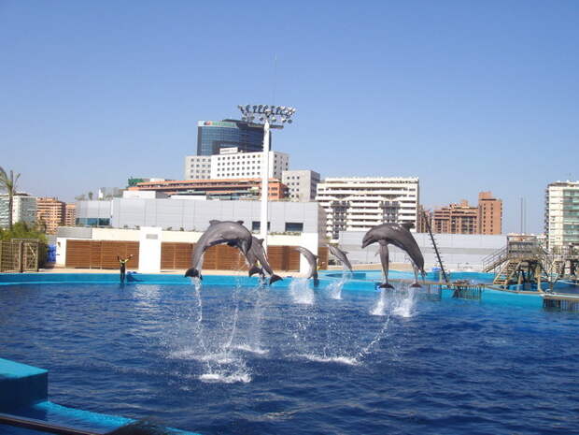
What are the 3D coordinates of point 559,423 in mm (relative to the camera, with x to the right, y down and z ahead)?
(4925, 3743, 10016)

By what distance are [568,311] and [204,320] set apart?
59.7ft

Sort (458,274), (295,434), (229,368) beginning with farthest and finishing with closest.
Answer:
(458,274)
(229,368)
(295,434)

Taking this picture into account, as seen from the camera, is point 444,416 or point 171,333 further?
point 171,333

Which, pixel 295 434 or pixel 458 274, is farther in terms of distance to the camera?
pixel 458 274

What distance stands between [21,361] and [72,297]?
478 inches

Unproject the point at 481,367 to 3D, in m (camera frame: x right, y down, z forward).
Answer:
(4.88, 3.80, 13.98)

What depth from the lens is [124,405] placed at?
9.67 m

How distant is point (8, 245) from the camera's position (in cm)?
3108

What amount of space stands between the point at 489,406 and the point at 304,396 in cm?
364

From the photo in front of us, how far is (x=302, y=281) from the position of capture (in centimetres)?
3297

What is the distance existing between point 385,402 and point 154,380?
4709 millimetres

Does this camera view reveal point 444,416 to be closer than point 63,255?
Yes

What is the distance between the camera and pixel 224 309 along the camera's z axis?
74.1ft

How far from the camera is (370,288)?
3253 centimetres

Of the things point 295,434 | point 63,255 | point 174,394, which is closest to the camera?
point 295,434

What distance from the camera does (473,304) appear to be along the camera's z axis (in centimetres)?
2792

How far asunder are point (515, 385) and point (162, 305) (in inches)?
578

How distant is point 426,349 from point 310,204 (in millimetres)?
40528

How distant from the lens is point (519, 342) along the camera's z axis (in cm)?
1752

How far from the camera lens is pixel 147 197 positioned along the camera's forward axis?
57.8 metres

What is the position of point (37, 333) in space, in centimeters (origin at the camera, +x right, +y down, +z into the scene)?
(-717, 330, 1566)

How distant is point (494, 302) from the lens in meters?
29.1
